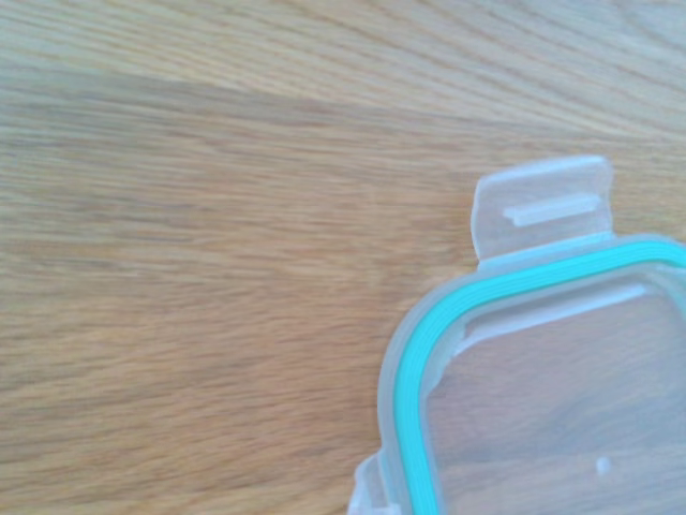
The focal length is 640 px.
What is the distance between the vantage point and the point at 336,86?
0.179m

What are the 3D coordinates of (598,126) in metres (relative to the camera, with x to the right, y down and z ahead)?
(0.080, -0.044, 0.211)

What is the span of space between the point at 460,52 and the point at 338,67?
0.040 m

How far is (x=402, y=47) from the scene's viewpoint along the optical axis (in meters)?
0.187

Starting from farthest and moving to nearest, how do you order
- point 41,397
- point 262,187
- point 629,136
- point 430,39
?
1. point 629,136
2. point 430,39
3. point 262,187
4. point 41,397

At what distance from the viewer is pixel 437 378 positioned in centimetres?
18.4

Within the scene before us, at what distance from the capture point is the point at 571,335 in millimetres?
201

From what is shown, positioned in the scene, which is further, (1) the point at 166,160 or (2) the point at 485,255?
(2) the point at 485,255

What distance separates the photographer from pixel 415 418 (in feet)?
0.586

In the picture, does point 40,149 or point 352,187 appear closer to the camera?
point 40,149

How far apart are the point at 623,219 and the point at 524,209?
0.038 meters

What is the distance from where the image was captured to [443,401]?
18.4 centimetres

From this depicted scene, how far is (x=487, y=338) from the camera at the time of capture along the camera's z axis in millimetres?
190

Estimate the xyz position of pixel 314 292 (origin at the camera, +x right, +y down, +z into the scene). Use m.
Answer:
(-0.010, 0.008, 0.172)

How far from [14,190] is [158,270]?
3.6 cm

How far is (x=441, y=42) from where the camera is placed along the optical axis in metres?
0.192

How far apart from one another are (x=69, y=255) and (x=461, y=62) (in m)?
0.123

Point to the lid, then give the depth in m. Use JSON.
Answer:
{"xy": [556, 407], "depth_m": 0.197}
